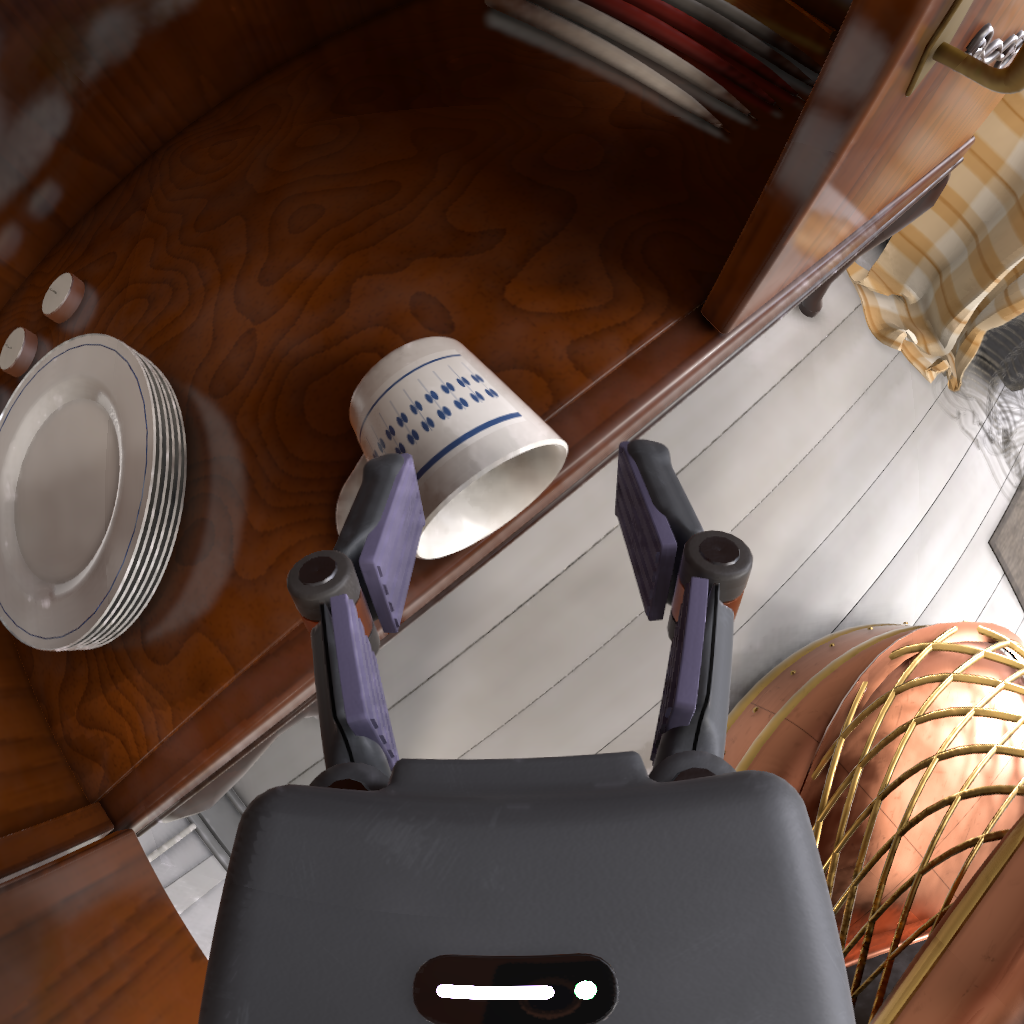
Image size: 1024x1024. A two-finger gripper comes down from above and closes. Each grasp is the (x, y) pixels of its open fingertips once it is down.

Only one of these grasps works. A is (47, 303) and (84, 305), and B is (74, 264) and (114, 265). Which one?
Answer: A

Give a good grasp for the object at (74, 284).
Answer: [[47, 332], [87, 269]]

